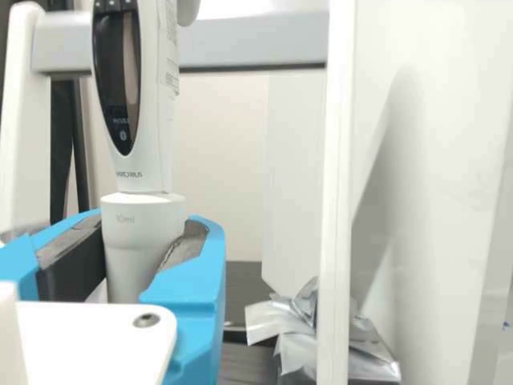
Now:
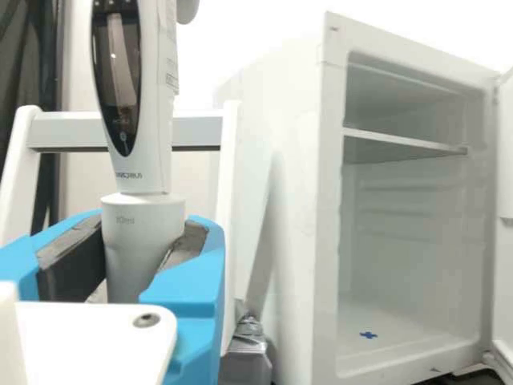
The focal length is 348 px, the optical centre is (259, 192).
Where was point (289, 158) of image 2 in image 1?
[436, 80]
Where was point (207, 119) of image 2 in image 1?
[302, 16]
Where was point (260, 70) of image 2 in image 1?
out of view
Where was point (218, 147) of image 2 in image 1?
[319, 66]
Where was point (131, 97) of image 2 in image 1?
moved
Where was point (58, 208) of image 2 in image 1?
[84, 147]
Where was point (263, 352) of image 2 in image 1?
[398, 380]
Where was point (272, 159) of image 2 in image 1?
[392, 83]
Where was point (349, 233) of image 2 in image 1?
hidden
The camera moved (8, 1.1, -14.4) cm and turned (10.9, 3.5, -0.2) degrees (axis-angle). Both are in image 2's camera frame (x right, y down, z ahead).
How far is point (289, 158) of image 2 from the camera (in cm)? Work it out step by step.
Match in image 1: (436, 80)
Lens distortion: small
With the camera's turn undone = (436, 80) rotated by (-10.9, -3.5, 0.2) degrees = (404, 152)
Shift in x = 404 − 289 = 115 px
Pixels from centre = 404 − 259 = 145 px
Depth = (focal length × move right − pixels from centre × move ahead) / shift = (348 × 8 − 145 × (-14.4)) / 115 = (2784 − (-2088)) / 115 = 4872 / 115 = 42.4 cm
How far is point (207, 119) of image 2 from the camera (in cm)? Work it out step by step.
Match in image 1: (302, 16)
Lens distortion: small
With the camera's turn undone = (302, 16) rotated by (-10.9, -3.5, 0.2) degrees = (279, 93)
Shift in x = 279 − 207 = 72 px
Pixels from centre = 279 − 259 = 20 px
Depth = (focal length × move right − pixels from centre × move ahead) / shift = (348 × 8 − 20 × (-14.4)) / 72 = (2784 − (-288)) / 72 = 3072 / 72 = 42.7 cm
